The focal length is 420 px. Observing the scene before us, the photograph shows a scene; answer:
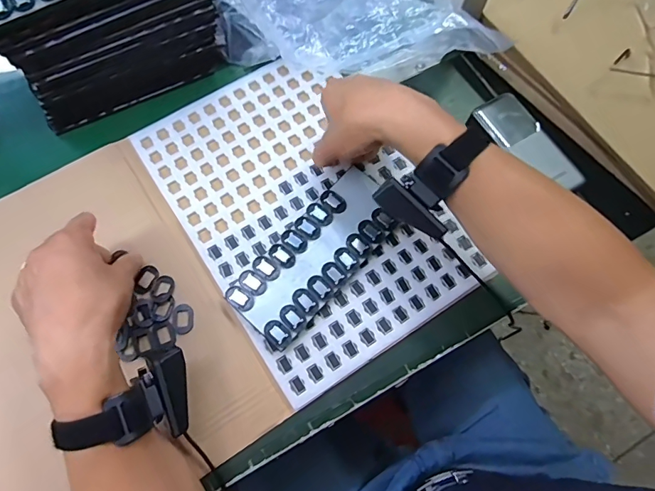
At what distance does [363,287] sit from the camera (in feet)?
1.40

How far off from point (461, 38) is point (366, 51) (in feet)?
0.35

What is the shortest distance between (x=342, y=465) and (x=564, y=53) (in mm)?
551

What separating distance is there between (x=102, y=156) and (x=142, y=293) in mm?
175

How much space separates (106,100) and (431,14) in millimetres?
366

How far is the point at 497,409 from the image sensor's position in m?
0.55

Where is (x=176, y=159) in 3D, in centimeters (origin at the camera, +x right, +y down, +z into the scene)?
(-17.2, -9.7, 46.8)

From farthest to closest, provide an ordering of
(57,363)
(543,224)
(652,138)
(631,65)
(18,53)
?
(652,138) → (631,65) → (18,53) → (543,224) → (57,363)

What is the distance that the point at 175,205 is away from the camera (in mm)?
449

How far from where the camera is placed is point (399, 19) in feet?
1.40

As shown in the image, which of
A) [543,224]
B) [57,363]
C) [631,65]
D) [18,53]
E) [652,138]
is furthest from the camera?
[652,138]

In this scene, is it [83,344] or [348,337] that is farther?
[348,337]

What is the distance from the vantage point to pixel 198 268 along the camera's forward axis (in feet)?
1.40

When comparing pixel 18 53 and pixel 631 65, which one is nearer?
pixel 18 53

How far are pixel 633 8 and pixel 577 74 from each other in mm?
117

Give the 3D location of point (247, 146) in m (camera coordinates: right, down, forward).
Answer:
(-0.092, -0.113, 0.476)

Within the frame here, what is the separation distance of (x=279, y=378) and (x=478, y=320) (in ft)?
0.72

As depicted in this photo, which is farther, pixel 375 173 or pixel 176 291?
pixel 375 173

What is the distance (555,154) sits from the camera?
43.7cm

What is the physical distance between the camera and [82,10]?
0.38 meters

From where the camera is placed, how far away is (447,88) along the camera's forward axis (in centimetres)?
53.8

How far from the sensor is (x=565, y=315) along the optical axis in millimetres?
333

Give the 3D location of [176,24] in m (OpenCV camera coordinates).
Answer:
(-0.159, -0.232, 0.437)
